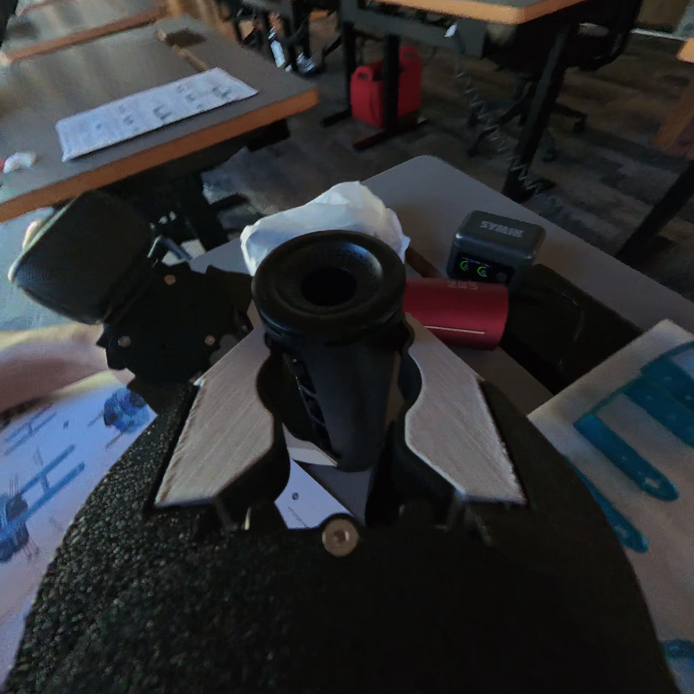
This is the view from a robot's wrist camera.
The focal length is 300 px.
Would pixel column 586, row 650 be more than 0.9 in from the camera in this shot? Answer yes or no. yes
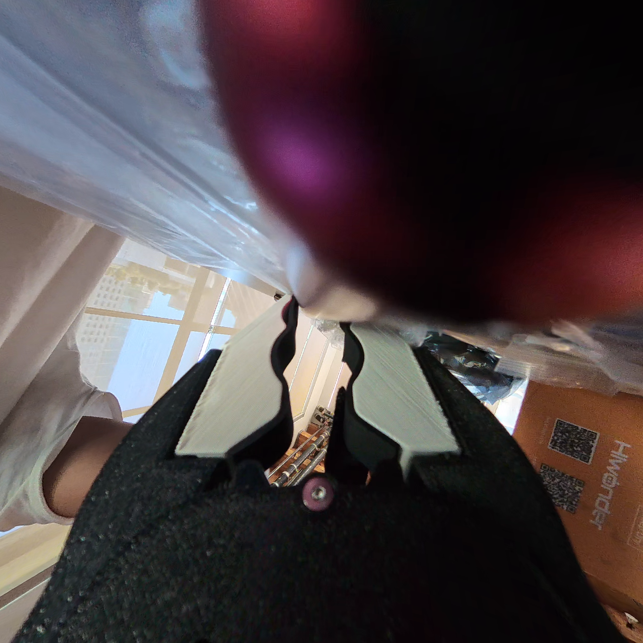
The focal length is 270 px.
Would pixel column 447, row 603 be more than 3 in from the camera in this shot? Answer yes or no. no
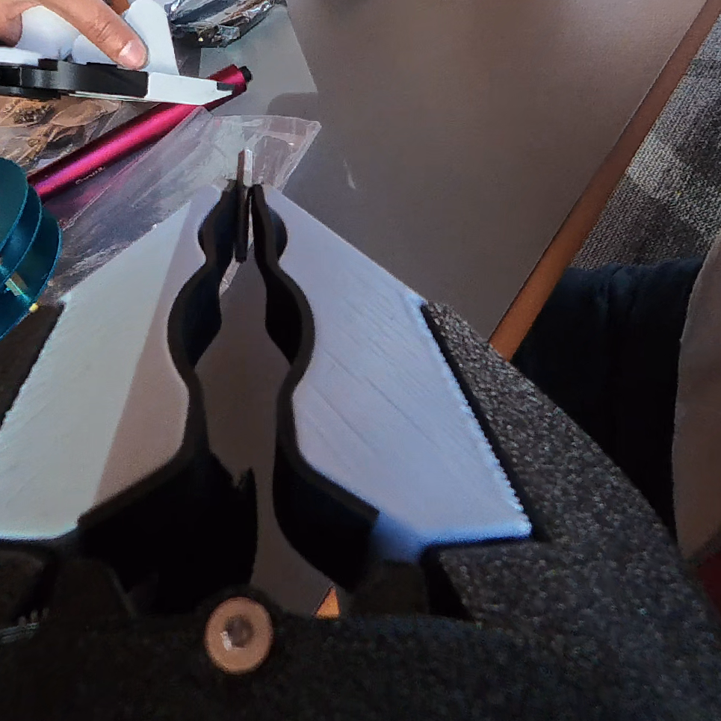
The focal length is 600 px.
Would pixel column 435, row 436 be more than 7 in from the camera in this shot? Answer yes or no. no
